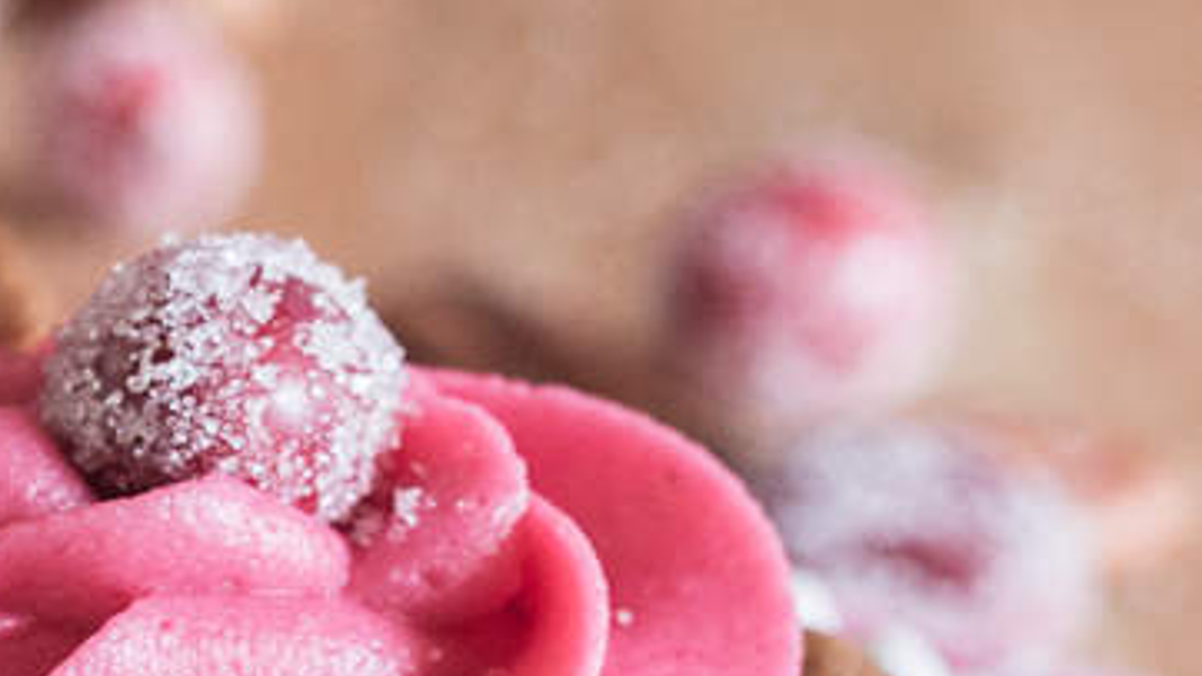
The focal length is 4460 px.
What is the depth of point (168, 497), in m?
0.214
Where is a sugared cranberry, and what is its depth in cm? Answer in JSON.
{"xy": [228, 374], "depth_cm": 21.5}
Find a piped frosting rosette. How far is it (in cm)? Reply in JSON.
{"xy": [224, 644], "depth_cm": 21.3}
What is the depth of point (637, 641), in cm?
22.4
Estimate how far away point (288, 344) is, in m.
0.216
